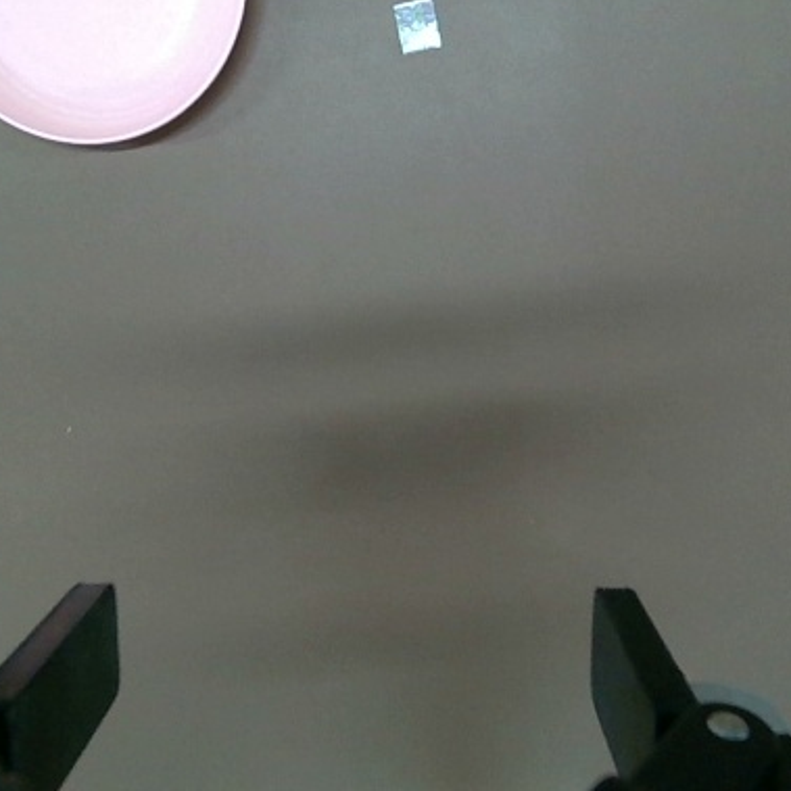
Operator: Alignment to the small shiny scrap at <414, 26>, two components please: lateral and vertical.
(A) 1.3cm right; 20.0cm down
(B) 1.3cm right; 20.0cm up
Robot: B
Operator: How much approach distance remains between the fingertips and the small shiny scrap at <414, 26>?
(A) 72.9cm
(B) 35.0cm
(C) 50.5cm
Robot: B
